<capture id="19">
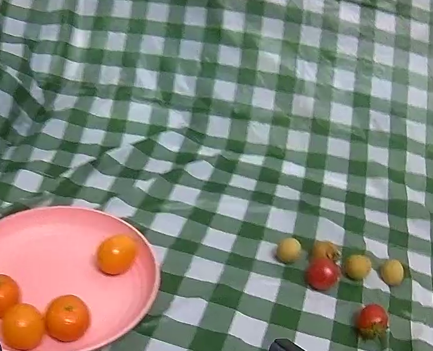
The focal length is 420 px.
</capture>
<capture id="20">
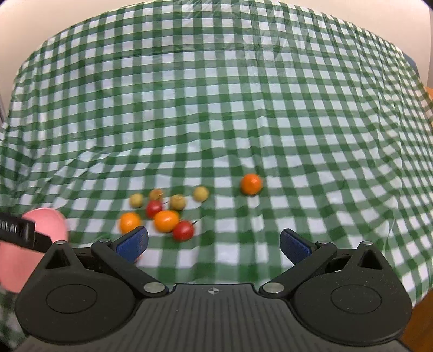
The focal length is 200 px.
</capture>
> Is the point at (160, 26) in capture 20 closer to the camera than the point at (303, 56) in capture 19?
Yes
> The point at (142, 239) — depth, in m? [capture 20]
0.119m
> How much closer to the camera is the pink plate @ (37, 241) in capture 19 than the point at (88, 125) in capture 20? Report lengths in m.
0.079m
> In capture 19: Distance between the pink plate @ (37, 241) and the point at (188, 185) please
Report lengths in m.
0.204m
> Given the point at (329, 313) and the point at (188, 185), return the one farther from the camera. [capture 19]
The point at (188, 185)
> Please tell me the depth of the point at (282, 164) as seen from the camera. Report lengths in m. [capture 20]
0.428m
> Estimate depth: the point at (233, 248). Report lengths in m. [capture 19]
0.460m
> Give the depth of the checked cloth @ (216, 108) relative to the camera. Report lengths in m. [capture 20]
0.514m
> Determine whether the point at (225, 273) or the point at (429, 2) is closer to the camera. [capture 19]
The point at (225, 273)
